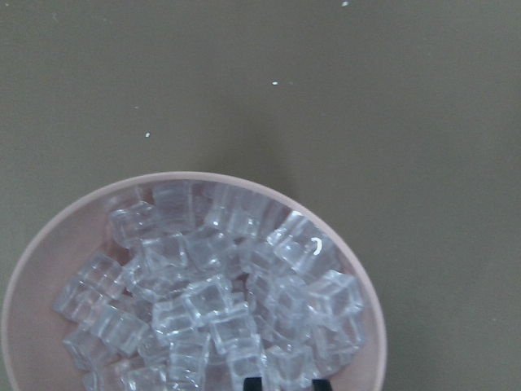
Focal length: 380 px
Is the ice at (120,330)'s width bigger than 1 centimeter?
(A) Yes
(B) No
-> A
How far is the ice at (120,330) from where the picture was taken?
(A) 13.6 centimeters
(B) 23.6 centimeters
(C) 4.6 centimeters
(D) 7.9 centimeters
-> B
